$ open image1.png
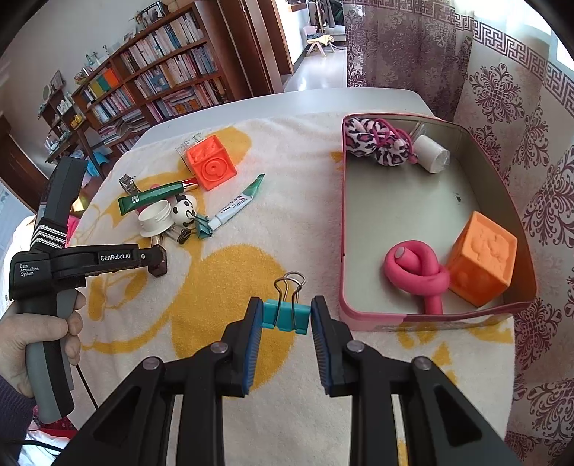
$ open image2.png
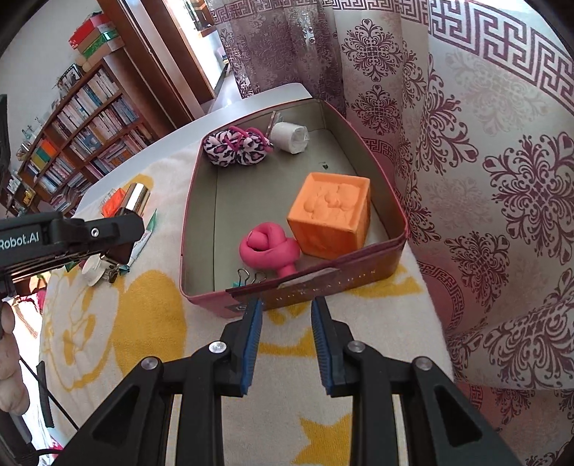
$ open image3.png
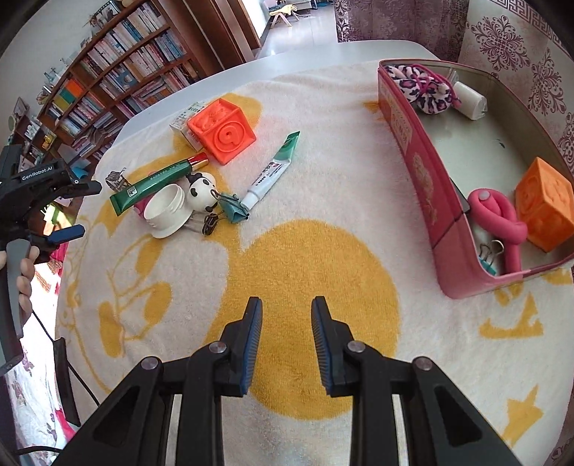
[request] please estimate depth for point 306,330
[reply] 15.3 cm
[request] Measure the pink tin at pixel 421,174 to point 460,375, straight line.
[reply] 15.8 cm
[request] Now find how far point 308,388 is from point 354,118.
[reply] 26.6 cm
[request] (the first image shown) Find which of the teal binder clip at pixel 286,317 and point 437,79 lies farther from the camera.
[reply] point 437,79
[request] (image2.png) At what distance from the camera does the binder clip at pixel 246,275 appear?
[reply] 21.7 cm
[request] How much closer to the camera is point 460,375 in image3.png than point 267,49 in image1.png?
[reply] 107.6 cm
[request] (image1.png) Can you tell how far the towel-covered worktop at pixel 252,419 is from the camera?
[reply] 14.3 cm
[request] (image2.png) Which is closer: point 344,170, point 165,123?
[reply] point 344,170
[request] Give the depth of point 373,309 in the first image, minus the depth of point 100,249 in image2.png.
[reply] 7.9 cm
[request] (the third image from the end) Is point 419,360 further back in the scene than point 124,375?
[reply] no
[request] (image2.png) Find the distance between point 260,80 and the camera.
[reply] 47.1 cm
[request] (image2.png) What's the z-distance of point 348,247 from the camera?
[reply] 17.0 cm
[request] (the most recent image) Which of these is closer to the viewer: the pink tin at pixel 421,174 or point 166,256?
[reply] the pink tin at pixel 421,174
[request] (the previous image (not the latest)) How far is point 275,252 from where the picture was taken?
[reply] 18.8 cm
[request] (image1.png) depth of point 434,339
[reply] 15.0 cm
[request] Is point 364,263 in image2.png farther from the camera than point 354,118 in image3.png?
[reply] no
